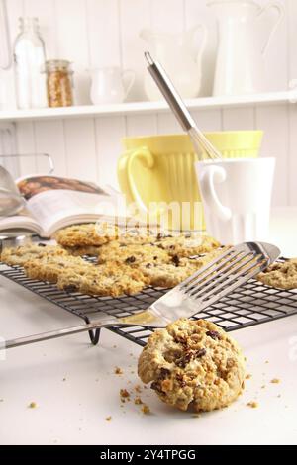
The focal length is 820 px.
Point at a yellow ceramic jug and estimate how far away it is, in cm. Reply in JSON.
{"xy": [173, 174], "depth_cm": 112.4}
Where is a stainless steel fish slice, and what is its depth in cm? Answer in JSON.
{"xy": [185, 292], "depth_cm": 74.1}
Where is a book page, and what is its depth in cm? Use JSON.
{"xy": [65, 201], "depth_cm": 119.7}
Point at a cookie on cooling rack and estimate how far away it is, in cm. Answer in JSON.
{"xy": [193, 365], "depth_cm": 64.3}
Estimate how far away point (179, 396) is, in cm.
62.7
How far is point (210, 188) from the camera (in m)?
0.976
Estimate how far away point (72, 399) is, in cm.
64.5
